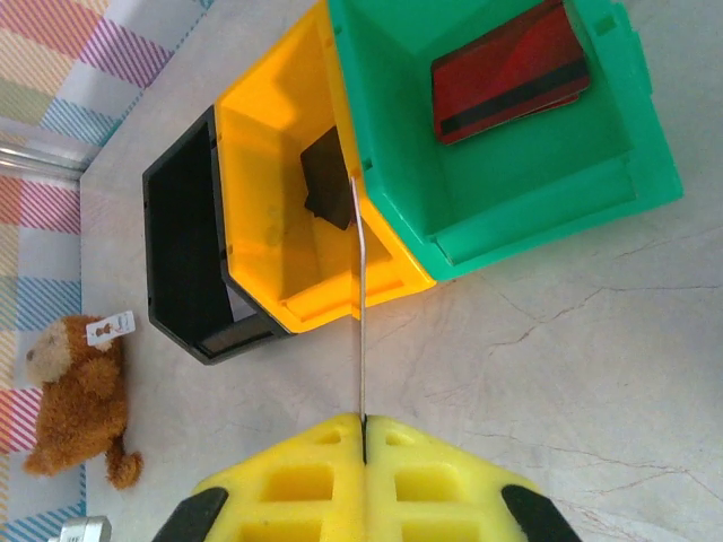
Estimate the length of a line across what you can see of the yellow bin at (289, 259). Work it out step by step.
Physical span ~ 18.1 cm
Edges: (250, 69), (346, 314)
Span in pixels = sqrt((346 - 250)**2 + (314 - 69)**2) = 263 px
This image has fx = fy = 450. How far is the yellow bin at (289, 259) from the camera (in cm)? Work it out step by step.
Depth = focal length * physical span / span in pixels = 450 * 18.1 / 263 = 31.0 cm
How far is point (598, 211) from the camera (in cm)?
19.5
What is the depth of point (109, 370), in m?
0.524
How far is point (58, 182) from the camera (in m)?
0.783
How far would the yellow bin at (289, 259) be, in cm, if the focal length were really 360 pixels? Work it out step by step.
Depth = focal length * physical span / span in pixels = 360 * 18.1 / 263 = 24.8 cm
